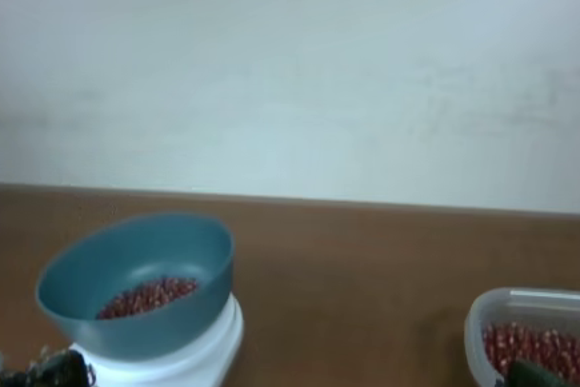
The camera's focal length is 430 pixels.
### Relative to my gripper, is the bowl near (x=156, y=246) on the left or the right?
Left

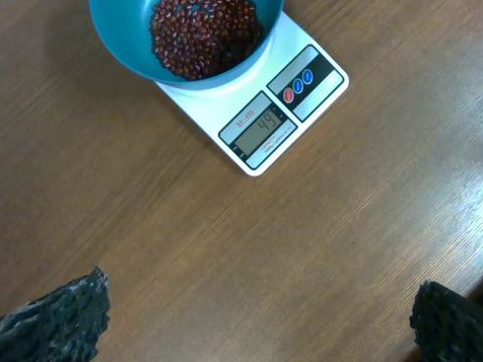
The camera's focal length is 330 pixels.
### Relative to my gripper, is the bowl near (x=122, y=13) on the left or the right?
Left

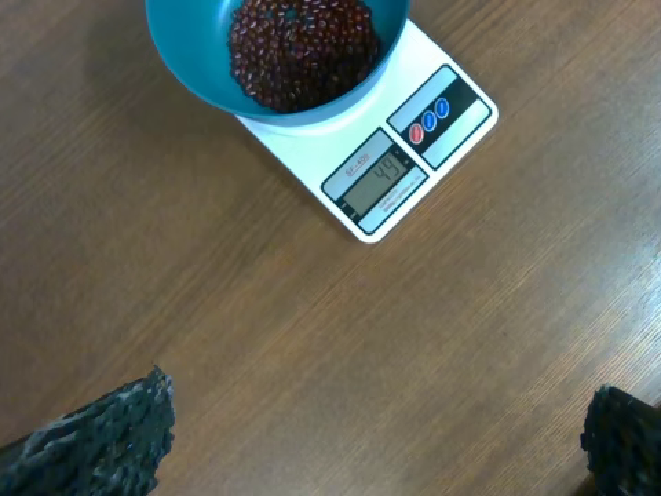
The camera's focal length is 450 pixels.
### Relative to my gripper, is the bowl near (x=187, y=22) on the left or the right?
Left

